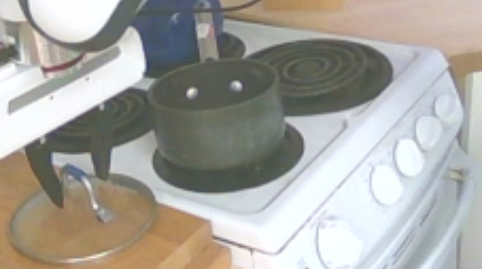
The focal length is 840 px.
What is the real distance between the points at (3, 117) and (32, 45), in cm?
7.4
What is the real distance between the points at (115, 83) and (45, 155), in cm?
10.3
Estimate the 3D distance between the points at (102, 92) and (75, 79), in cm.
4.1
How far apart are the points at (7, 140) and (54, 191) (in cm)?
9.6
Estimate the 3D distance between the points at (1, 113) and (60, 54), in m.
0.078
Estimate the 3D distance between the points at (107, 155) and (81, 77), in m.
0.109
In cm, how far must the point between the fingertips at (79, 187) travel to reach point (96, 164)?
3.2
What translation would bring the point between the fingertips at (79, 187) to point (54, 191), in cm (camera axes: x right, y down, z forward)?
-1.9, -0.2, -4.0
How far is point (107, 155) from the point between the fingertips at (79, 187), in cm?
4.5
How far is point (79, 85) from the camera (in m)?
0.852
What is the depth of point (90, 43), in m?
0.678
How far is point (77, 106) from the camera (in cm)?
85.7
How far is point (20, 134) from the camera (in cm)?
81.3
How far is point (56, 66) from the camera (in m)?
0.815
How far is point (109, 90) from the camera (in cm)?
88.3
